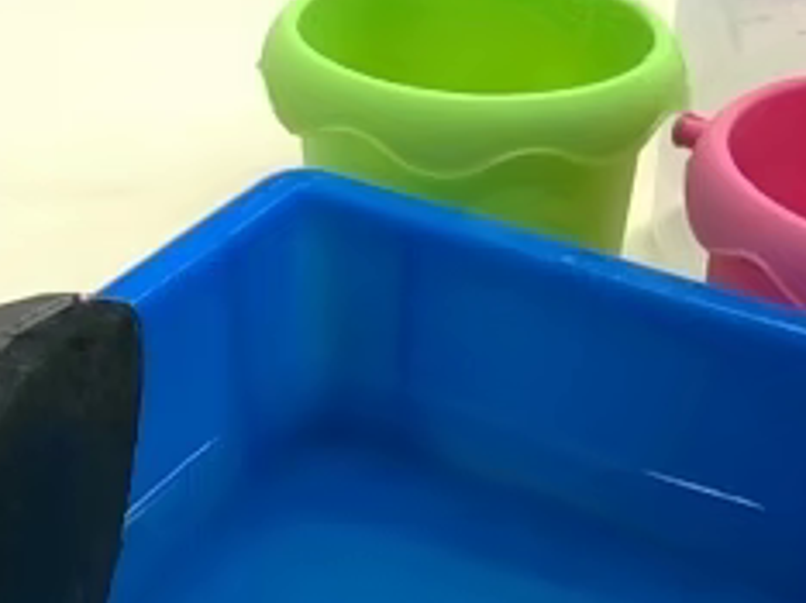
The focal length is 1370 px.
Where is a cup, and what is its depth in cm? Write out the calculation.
Location: (504, 101)
Edge pixels: (276, 22), (652, 133)
Size in pixels = √((652 - 276)² + (133 - 22)²) = 392 px
Real size ≈ 10.6 cm
Distance = focal length × real size / size in pixels = 1370 × 10.6 / 392 = 37.0 cm
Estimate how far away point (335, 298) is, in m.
0.325
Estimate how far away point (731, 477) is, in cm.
30.2
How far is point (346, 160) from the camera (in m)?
0.364
